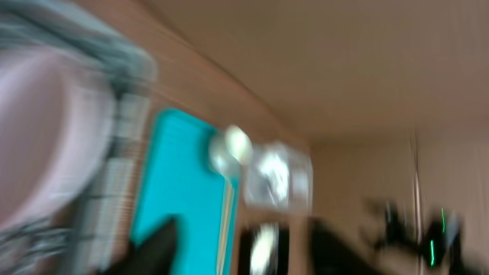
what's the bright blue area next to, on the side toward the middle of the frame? some small whitish items
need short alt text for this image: Blurred close-up of a pale rounded object and a blue panel against a brown background.
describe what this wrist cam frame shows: A very blurry, tilted view of a brown surface with a bright blue flat area, some whitish items near it, a large pale rounded shape at the left and dark shapes along the bottom edge.
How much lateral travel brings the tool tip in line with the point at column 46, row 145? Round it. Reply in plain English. 8 inches left, roughly.
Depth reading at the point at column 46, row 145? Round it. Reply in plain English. Roughly 10 inches from the viewpoint.
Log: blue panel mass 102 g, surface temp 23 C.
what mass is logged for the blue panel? 102 g
